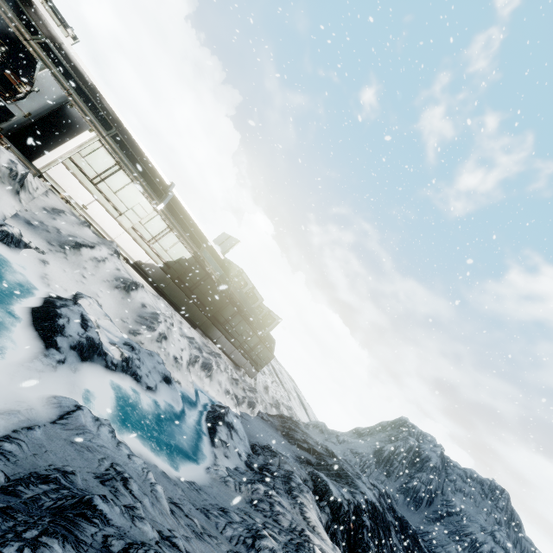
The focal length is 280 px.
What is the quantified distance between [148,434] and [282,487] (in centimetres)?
446

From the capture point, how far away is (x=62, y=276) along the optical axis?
8.08 m

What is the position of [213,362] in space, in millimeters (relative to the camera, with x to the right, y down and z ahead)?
(-3289, 4513, 14516)

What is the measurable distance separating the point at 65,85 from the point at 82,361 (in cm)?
1179

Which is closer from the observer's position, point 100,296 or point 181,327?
point 100,296

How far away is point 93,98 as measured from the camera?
12992 mm

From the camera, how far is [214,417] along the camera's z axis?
9711 millimetres

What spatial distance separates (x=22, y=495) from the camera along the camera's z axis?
2.33 meters

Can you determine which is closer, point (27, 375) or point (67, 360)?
point (27, 375)

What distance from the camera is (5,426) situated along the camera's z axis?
11.0ft

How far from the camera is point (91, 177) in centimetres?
1217

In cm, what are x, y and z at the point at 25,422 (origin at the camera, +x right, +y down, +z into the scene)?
(-326, 190, 359)

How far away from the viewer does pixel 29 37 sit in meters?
10.3

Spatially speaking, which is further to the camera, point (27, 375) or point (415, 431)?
point (415, 431)

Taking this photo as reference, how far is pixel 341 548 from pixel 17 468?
33.4ft

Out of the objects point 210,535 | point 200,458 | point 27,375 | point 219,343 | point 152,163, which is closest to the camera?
point 210,535

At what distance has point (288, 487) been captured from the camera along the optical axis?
8.31 m

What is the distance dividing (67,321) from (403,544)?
22074mm

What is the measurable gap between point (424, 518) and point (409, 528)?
822 centimetres

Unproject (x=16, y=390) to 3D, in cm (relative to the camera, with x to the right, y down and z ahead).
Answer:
(-381, 167, 405)

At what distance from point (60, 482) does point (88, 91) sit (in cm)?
1609

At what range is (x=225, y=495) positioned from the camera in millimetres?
6438

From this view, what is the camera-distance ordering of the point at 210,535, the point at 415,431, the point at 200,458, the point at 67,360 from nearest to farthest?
the point at 210,535
the point at 67,360
the point at 200,458
the point at 415,431
